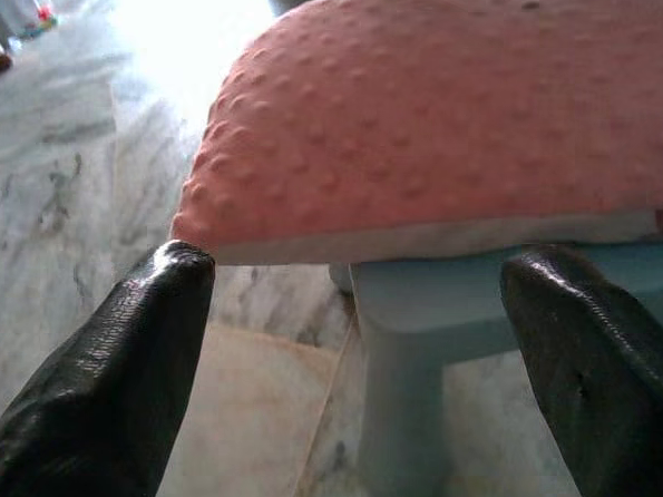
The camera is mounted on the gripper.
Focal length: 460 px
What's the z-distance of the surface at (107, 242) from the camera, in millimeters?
774 mm
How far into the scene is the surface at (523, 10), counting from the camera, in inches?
10.1 in
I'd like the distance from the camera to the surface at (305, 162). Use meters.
0.227 m
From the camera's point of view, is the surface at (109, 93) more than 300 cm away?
no
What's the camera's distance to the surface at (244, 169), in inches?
9.1 in
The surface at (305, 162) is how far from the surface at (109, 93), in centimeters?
107.9 cm
